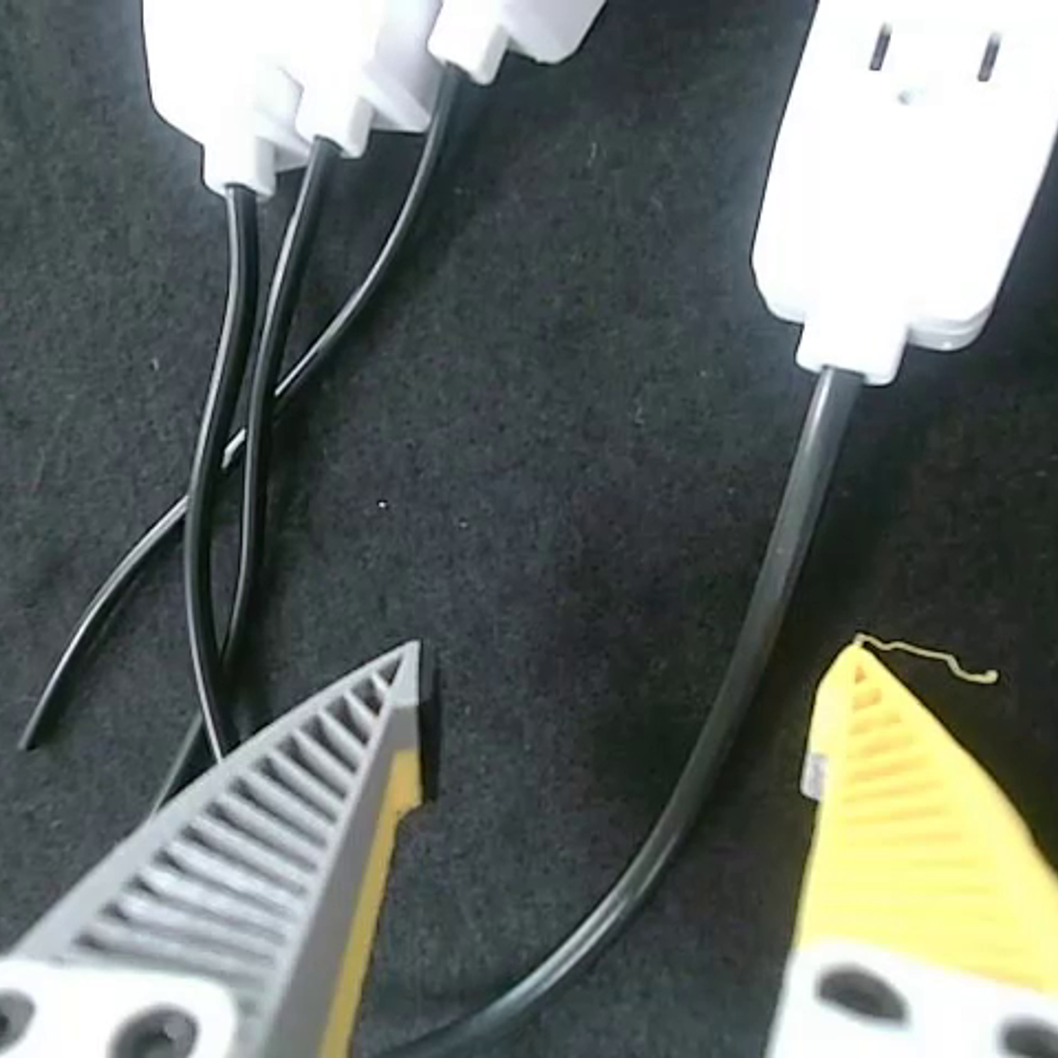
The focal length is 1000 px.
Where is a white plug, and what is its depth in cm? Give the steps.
Position in the image: (926, 109)
Edge pixels: (781, 134), (1028, 208)
Size in the image = √((1028 − 781)² + (208 − 134)²) = 258 px
Actual size ≈ 3.0 cm
Distance = focal length × actual size / size in the image = 1000 × 3.0 / 258 = 11.6 cm
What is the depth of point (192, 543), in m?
0.164
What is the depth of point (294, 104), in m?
0.155
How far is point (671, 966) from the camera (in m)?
0.136
